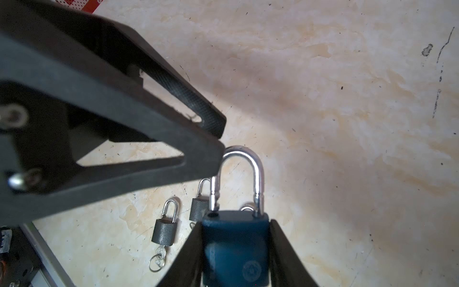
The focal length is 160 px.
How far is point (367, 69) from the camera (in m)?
0.25
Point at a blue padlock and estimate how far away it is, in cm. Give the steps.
Pixel: (235, 230)
Edge pixels: (204, 216), (268, 216)
Apparent size = 268 - 204 = 64 px
Actual size ~ 3.4 cm
Distance = focal length * actual size / apparent size = 160 * 3.4 / 64 = 8.5 cm
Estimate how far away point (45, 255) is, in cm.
27.1
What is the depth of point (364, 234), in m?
0.19
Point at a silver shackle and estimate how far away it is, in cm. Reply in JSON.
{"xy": [239, 151], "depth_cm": 9.2}
